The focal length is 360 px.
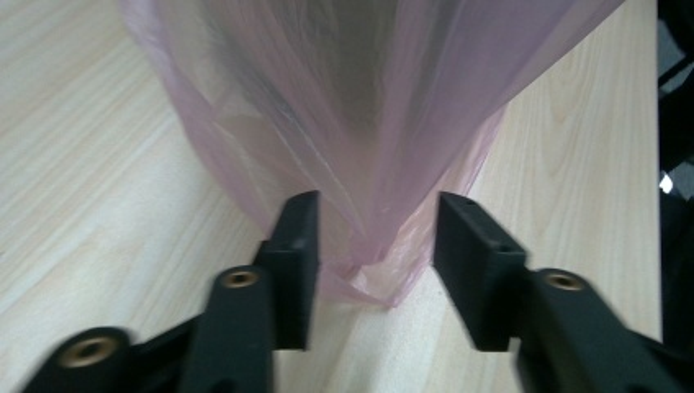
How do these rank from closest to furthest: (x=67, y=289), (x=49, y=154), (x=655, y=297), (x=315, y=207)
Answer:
(x=315, y=207)
(x=67, y=289)
(x=49, y=154)
(x=655, y=297)

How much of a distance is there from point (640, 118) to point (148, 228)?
1.000 feet

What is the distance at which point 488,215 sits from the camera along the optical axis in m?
0.087

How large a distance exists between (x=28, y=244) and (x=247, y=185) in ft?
0.290

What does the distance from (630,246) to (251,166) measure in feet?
0.678

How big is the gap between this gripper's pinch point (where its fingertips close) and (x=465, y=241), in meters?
0.035

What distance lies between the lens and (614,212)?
0.201 m

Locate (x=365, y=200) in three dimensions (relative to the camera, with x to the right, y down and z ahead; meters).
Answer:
(0.009, 0.002, 0.172)

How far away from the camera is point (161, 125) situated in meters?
0.174

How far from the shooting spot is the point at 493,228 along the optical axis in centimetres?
8.1

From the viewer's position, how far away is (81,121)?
0.548 ft

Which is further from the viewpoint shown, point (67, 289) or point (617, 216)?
point (617, 216)

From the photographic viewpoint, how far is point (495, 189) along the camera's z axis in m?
0.193

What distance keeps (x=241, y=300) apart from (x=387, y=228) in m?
0.113

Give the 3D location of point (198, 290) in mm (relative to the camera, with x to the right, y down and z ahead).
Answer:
(-61, 38, 145)

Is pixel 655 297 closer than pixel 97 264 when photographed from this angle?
No

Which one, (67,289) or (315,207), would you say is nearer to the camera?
(315,207)

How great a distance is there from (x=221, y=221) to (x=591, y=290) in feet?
0.453

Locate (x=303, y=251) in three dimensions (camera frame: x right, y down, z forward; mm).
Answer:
(-9, 12, 75)

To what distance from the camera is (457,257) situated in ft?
0.288

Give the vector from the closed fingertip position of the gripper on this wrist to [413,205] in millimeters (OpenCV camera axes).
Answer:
(23, -3, 63)

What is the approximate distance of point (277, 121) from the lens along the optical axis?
181 millimetres

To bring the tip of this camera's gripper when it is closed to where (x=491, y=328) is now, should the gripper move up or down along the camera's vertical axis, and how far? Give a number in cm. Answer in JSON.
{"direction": "down", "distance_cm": 2.1}

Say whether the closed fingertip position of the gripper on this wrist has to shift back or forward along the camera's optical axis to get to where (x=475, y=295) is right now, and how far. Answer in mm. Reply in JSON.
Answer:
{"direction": "back", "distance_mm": 36}

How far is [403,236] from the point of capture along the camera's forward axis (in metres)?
0.170

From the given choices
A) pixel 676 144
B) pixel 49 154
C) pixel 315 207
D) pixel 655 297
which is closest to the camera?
pixel 315 207

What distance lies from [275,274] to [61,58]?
0.627 ft
